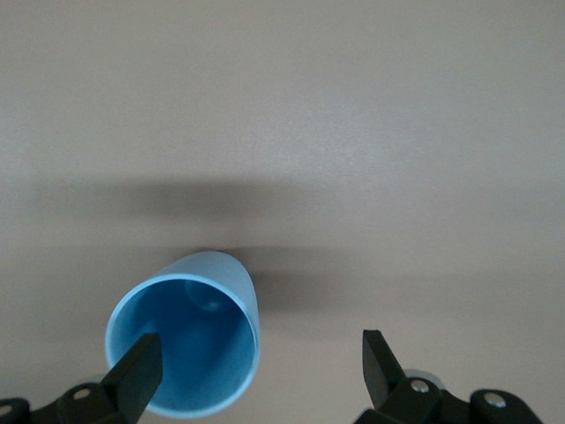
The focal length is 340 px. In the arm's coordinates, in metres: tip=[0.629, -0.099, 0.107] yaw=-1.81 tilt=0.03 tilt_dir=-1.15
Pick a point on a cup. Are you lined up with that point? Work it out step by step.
Cup: pixel (199, 302)
Where the gripper would land: (262, 335)
Error right in the image ≈ -0.054 m
Error up in the image ≈ -0.022 m (measured in the arm's xy plane; from this camera angle, the point appears above the landing spot)
Image right, in the arm's axes = (cos(yaw), sin(yaw)) = (cos(-1.81), sin(-1.81)) = (-0.237, -0.972)
Image up, in the arm's axes = (-sin(yaw), cos(yaw)) = (0.972, -0.237)
Move = error right * image right + error up * image up = -0.054 * (-0.237, -0.972) + (-0.022) * (0.972, -0.237) = (-0.009, 0.058) m
New position = tip + move = (0.629, -0.099) + (-0.009, 0.058) = (0.620, -0.041) m
Distance to move = sqrt((-0.009)^2 + 0.058^2) = 0.059 m
Lined up (within 0.02 m)? 0.059 >= 0.02, so no
